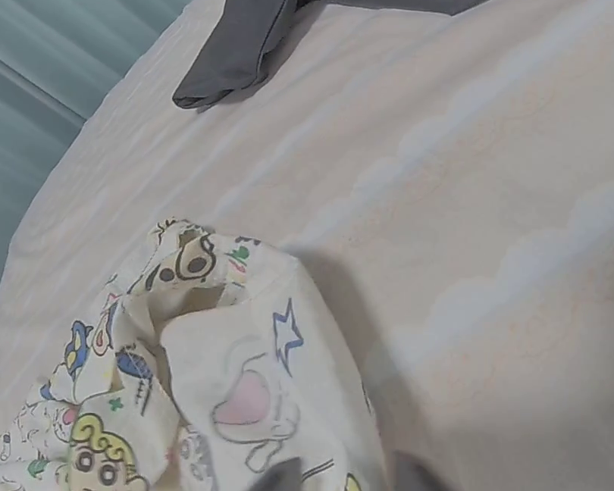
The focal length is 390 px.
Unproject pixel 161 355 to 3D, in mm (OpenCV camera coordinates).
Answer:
(-68, 51, 174)

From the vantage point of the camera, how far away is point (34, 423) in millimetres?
316

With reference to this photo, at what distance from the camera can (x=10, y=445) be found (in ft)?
1.17

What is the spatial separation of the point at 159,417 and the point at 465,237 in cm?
15.1

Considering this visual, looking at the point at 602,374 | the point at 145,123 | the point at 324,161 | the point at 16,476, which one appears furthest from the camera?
the point at 145,123

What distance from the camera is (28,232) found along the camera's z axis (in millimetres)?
877

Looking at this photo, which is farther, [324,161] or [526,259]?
[324,161]

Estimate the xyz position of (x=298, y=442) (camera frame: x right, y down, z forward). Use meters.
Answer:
(-0.004, 0.065, 0.122)

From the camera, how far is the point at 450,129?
157 mm

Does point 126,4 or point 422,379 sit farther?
point 126,4

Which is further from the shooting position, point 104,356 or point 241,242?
point 104,356

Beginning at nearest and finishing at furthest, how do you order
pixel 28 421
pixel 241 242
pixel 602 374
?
pixel 602 374 → pixel 241 242 → pixel 28 421

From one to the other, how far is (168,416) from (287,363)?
0.08m

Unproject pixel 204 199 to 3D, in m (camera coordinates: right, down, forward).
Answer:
(-0.073, -0.033, 0.274)

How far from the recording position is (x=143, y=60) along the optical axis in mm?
860

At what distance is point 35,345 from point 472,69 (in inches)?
20.89

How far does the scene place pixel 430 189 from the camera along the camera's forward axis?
150 millimetres

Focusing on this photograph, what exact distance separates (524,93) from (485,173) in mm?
41

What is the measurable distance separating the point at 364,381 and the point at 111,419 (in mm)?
124

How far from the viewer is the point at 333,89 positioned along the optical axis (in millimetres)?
232

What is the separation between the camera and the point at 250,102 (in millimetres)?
304

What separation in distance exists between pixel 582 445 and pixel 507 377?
0.03 meters

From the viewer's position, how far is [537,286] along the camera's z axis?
0.11 metres
